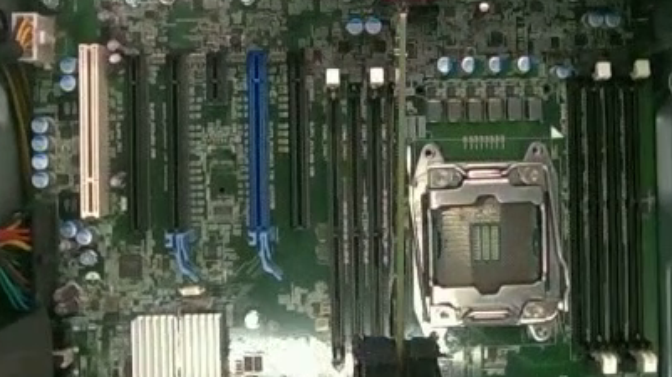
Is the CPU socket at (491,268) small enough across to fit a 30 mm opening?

No

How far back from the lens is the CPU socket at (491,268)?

~33.9 cm

